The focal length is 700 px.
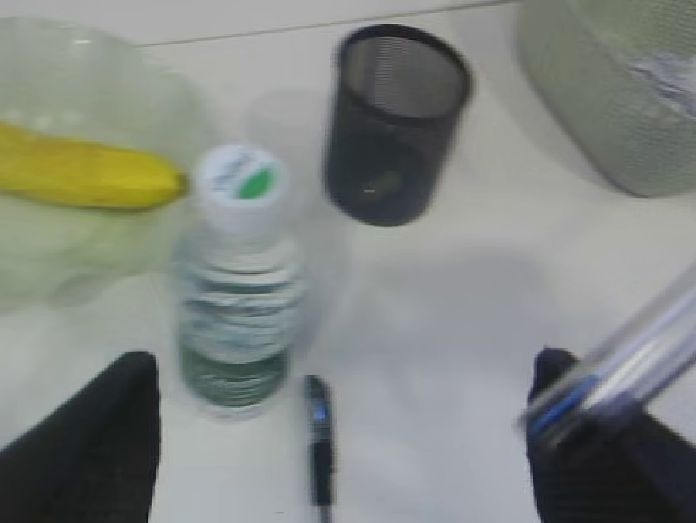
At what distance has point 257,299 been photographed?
28.1cm

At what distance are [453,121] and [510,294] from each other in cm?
12.3

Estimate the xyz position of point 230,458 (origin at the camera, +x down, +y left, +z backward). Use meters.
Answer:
(0.101, 0.061, -0.369)

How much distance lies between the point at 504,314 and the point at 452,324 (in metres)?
0.036

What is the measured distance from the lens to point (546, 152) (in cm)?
53.4

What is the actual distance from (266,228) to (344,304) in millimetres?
185

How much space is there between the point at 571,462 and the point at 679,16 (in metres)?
0.593

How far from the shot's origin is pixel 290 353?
1.335 feet

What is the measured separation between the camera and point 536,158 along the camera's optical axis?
1.732 ft

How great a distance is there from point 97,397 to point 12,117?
411 millimetres

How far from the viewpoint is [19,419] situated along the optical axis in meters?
0.362

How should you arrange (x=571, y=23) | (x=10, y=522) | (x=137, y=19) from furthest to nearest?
(x=137, y=19) → (x=571, y=23) → (x=10, y=522)

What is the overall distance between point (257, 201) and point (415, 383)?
205mm

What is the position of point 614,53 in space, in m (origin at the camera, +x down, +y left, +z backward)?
(-0.138, -0.176, -0.463)

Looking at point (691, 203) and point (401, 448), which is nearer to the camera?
point (401, 448)

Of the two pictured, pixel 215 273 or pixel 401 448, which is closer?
pixel 215 273

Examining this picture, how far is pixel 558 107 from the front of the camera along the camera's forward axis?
0.544 meters

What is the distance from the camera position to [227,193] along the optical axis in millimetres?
239

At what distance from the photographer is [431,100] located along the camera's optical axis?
1.467 ft

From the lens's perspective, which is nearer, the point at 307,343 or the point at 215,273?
the point at 215,273

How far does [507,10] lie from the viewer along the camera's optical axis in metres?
0.627

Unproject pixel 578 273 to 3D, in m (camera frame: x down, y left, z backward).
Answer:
(0.008, -0.154, -0.474)

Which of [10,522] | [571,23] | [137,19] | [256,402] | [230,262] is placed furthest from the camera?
[137,19]
